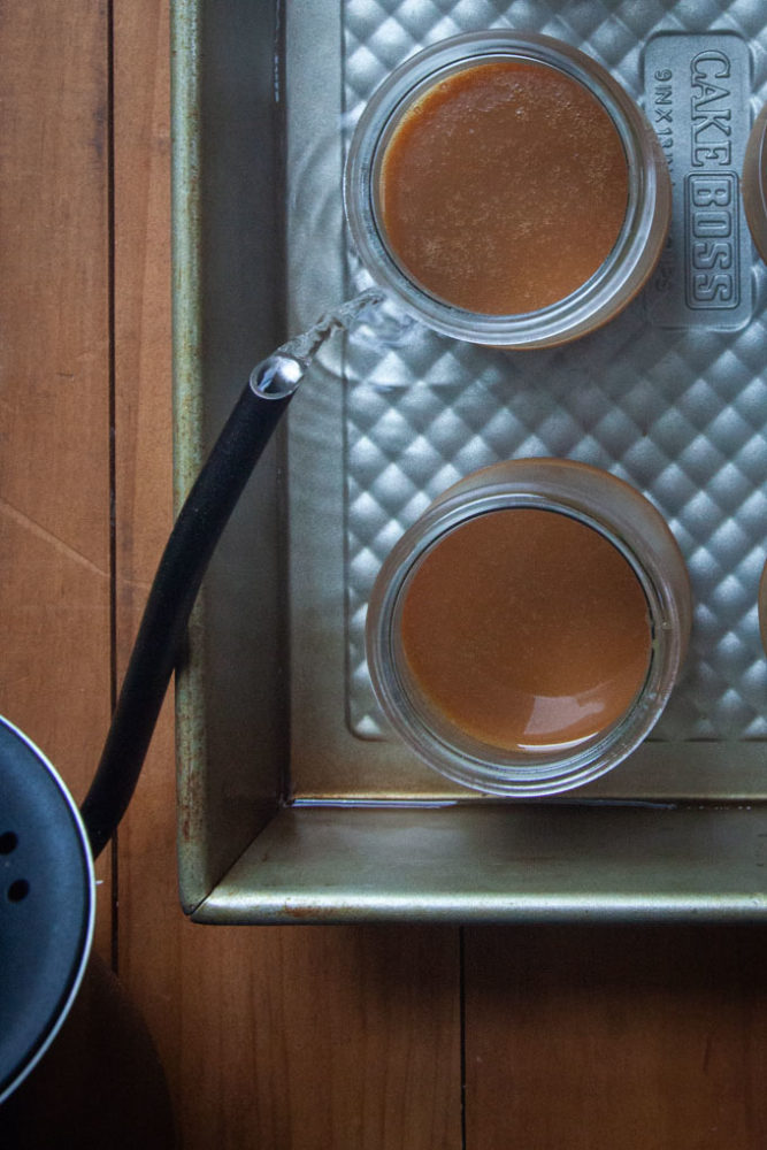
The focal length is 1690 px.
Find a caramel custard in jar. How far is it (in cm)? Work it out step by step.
Pixel: (530, 627)
Endpoints: (443, 772), (618, 480)
Size in the image = sqrt((618 - 443)**2 + (772 - 480)**2) = 340 px
Real size ~ 7.8 cm
Distance = focal length * real size / size in the image = 1690 * 7.8 / 340 = 38.8 cm
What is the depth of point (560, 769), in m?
0.381
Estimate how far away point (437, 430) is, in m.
0.408
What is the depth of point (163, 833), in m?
0.425
